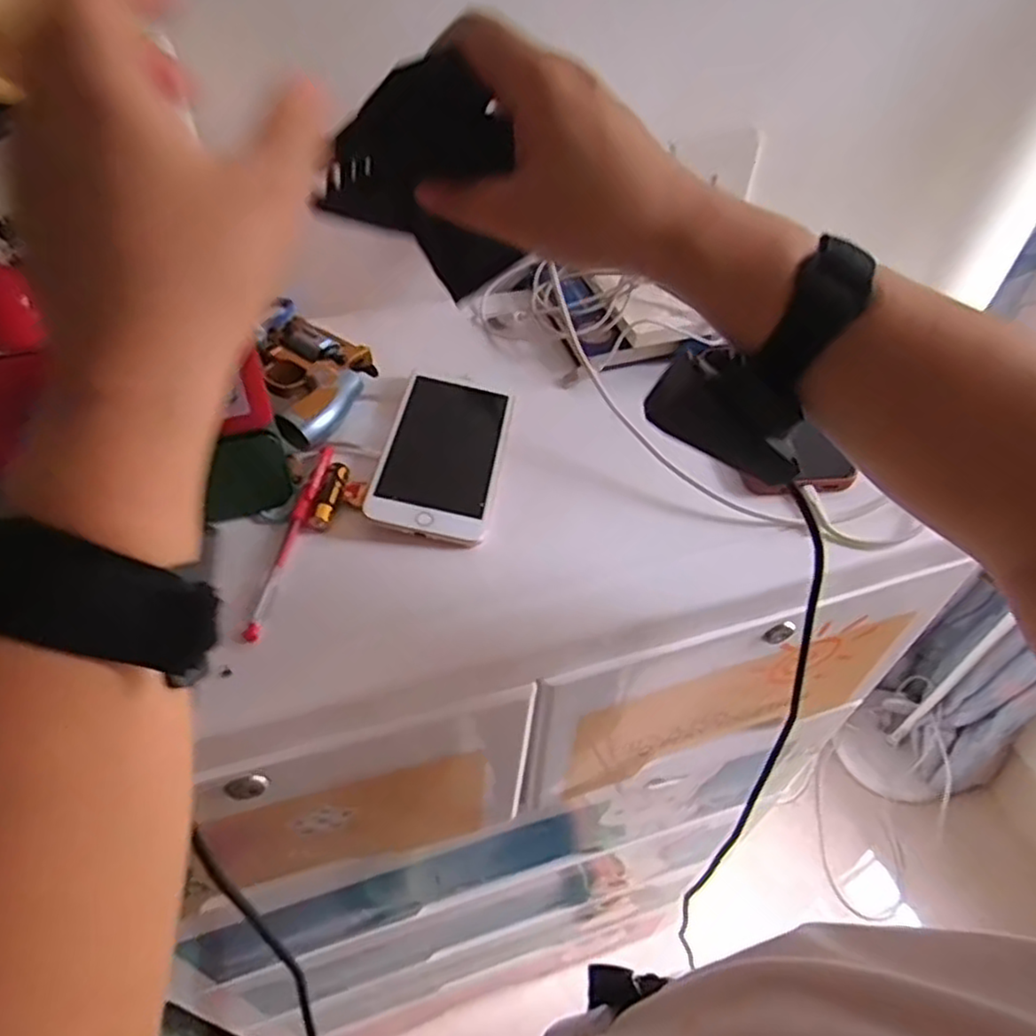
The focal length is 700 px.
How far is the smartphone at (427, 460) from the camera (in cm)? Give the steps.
Opposite edges: (457, 382), (419, 535)
True span across the view ≈ 10.5 cm
Span in the image = √((457 − 419)² + (535 − 382)²) = 158 px
Distance from the camera = focal length × true span ÷ span in the image = 700 × 10.5 ÷ 158 = 46.5 cm
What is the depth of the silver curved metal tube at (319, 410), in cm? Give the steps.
Opposite edges: (281, 436), (364, 378)
True span across the view ≈ 6.9 cm
Span in the image = √((364 − 281)² + (436 − 378)²) = 101 px
Distance from the camera = focal length × true span ÷ span in the image = 700 × 6.9 ÷ 101 = 47.8 cm
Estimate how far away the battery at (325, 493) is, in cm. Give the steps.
Opposite edges: (342, 463), (315, 532)
True span across the view ≈ 4.6 cm
Span in the image = √((342 − 315)² + (532 − 463)²) = 74 px
Distance from the camera = focal length × true span ÷ span in the image = 700 × 4.6 ÷ 74 = 43.5 cm
